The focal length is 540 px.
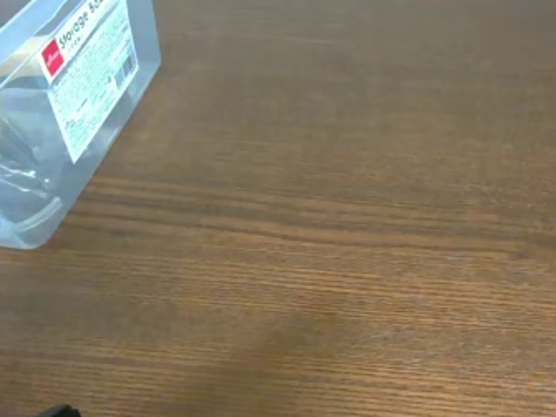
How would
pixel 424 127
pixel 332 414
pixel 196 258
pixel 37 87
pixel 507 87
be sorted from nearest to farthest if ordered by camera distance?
1. pixel 332 414
2. pixel 37 87
3. pixel 196 258
4. pixel 424 127
5. pixel 507 87

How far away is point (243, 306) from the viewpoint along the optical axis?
24.3cm

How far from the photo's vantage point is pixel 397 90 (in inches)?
13.56

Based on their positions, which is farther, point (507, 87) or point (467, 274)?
point (507, 87)

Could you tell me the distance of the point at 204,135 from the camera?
1.054ft

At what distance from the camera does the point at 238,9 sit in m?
0.415

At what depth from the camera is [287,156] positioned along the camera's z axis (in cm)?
30.6

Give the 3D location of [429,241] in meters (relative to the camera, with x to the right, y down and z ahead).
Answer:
(0.076, 0.017, 0.262)

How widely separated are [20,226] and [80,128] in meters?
0.055

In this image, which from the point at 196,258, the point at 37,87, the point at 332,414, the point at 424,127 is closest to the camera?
the point at 332,414

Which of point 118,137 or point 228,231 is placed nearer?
point 228,231

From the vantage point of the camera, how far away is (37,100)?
0.231m

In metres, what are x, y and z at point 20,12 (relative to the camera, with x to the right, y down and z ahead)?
(-0.094, -0.072, 0.212)

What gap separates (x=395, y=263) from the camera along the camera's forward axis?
0.834 ft

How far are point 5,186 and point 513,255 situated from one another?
8.98 inches

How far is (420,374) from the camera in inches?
8.51

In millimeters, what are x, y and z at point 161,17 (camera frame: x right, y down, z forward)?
(-83, -138, 409)

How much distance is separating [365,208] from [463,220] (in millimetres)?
51

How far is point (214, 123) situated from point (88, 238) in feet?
0.332

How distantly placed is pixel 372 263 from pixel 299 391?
0.237 feet

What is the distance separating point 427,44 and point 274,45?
0.354 ft

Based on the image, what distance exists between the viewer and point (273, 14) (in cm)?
41.0

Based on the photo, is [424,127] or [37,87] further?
[424,127]
